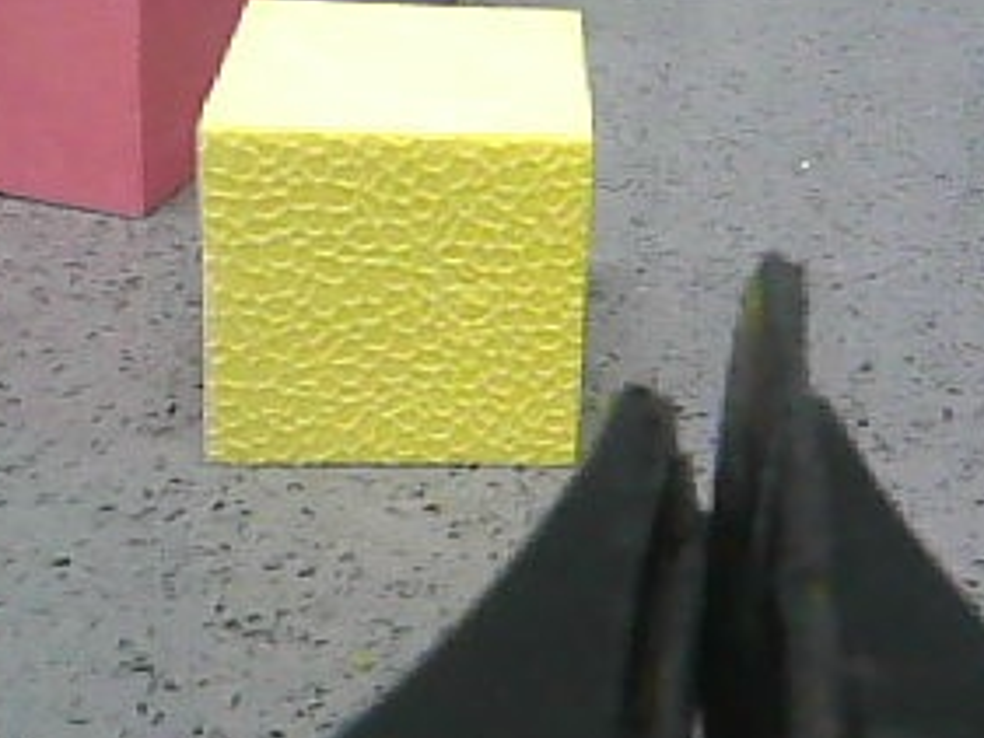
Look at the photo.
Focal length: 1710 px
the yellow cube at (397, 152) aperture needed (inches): 2.3
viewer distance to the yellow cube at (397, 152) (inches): 10.4
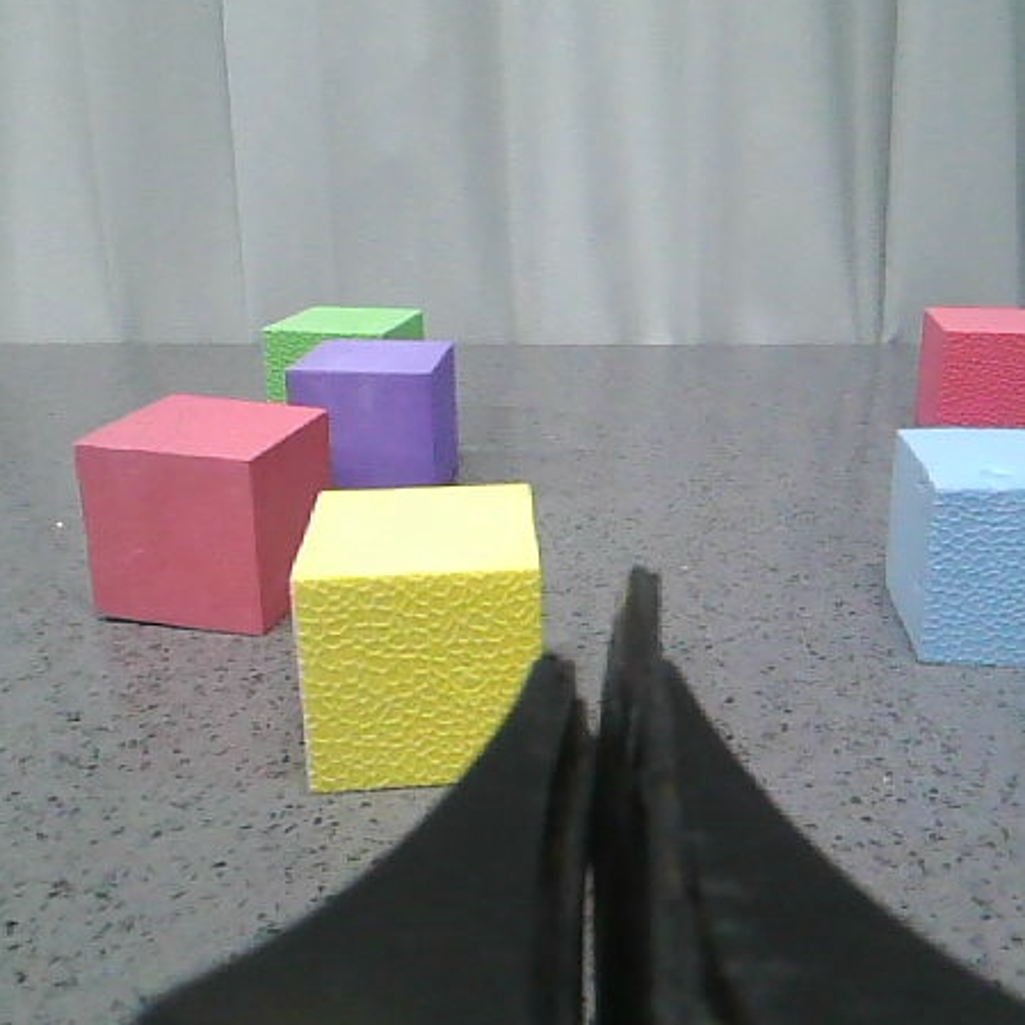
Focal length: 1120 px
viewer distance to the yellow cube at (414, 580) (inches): 10.6
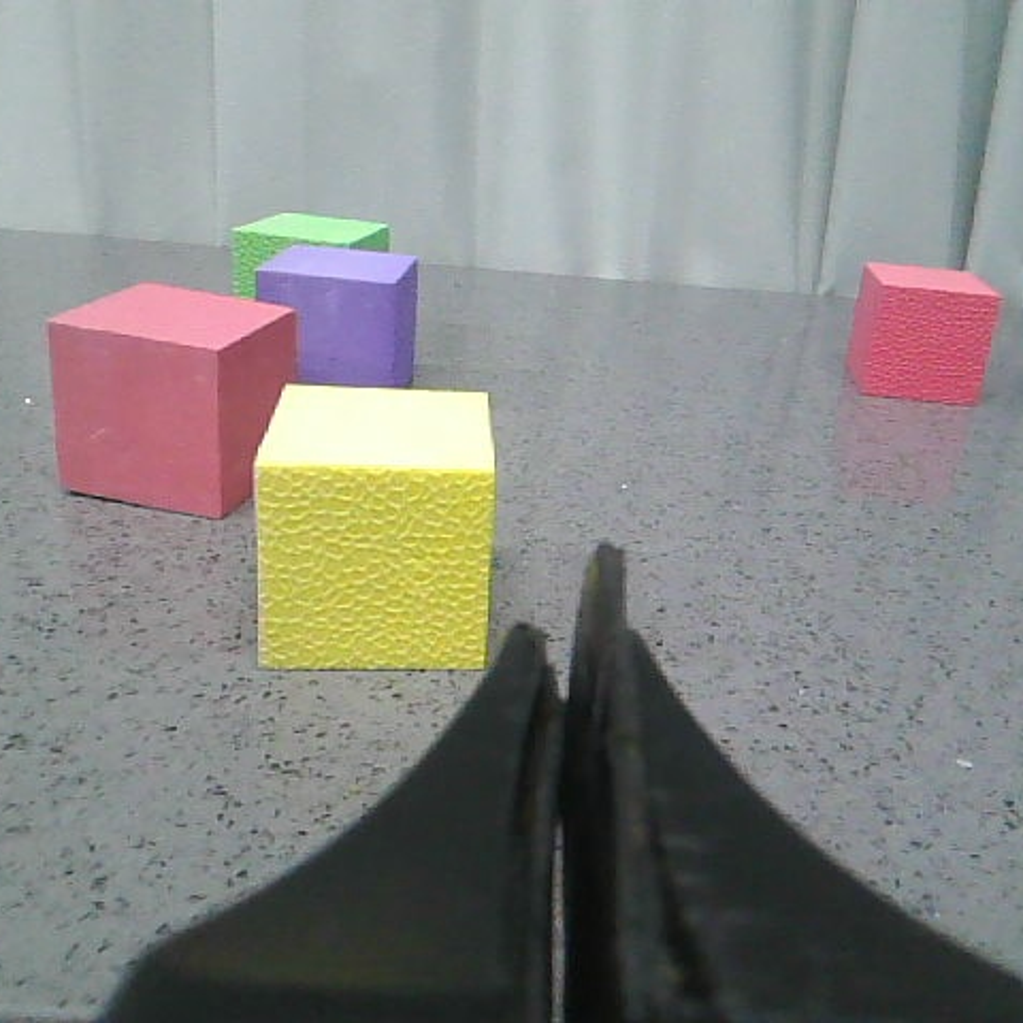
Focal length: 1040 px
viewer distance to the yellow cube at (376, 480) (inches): 10.4
